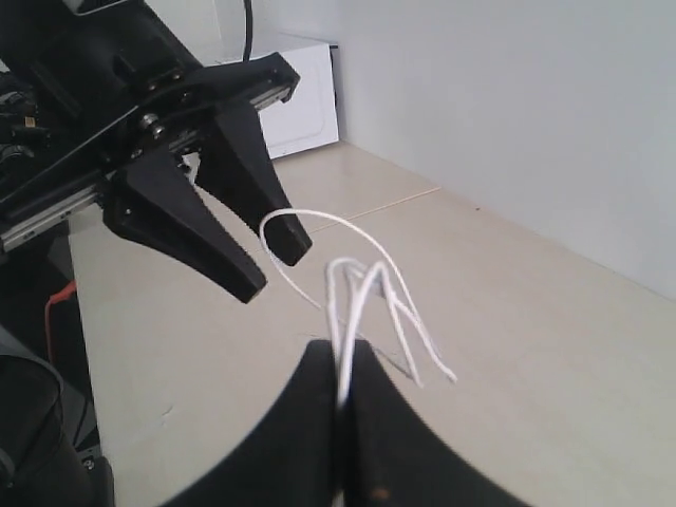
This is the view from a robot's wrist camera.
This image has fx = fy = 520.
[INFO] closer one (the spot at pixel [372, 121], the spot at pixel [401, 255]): the spot at pixel [401, 255]
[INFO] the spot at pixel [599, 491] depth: 479 mm
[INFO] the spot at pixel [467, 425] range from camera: 556 mm
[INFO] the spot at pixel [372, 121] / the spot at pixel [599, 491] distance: 912 mm
